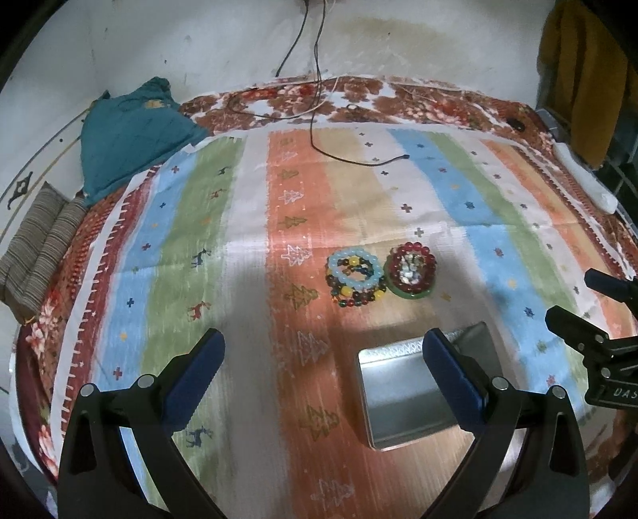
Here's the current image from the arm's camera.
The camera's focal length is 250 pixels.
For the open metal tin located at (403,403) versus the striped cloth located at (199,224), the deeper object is the striped cloth.
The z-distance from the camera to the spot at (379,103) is 0.677 meters.
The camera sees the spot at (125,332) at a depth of 0.255 meters.
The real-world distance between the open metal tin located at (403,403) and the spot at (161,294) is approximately 0.344 meters.
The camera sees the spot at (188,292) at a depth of 0.299 meters.
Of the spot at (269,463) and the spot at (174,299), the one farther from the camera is the spot at (174,299).
